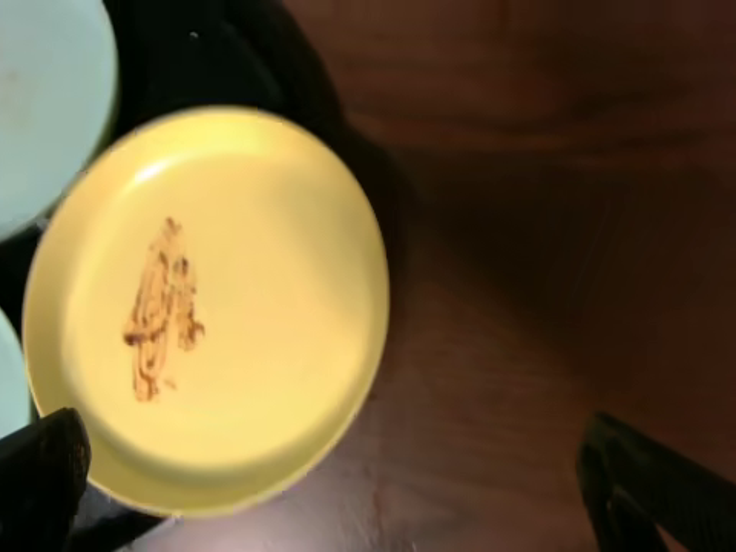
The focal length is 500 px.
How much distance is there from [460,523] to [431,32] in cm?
25.1

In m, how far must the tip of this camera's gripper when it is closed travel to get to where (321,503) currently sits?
0.16

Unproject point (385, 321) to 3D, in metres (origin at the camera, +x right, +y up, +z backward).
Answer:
(0.007, -0.019, -0.209)

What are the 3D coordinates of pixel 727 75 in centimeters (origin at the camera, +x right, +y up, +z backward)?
(17.8, 10.0, -26.1)

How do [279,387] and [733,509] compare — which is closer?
[733,509]

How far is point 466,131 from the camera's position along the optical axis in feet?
0.86

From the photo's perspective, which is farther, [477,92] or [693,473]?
[477,92]

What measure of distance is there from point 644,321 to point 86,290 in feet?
0.91

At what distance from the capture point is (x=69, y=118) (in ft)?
0.90

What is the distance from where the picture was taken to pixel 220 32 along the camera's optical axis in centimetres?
27.5

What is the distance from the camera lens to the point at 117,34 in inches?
11.16

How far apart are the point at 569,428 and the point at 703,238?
111mm

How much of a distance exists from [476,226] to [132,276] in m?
0.18

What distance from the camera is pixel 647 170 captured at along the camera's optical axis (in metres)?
0.26

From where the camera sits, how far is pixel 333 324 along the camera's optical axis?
0.760ft

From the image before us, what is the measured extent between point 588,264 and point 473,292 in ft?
0.18

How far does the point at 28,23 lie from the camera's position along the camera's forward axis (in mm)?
283

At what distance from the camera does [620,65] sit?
0.871 ft

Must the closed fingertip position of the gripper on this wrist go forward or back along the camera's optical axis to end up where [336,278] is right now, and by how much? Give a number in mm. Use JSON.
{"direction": "forward", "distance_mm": 140}

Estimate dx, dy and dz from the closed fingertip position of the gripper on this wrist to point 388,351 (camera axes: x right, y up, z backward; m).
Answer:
(0.018, -0.003, -0.153)

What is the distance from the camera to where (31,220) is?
9.94 inches

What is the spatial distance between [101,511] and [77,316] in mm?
100

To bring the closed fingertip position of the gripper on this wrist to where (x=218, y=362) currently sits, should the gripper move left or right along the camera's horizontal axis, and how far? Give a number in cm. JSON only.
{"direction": "left", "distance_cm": 6.4}

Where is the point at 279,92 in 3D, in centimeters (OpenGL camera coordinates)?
(-4.9, 10.1, -27.0)

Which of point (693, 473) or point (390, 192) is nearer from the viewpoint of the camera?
point (693, 473)
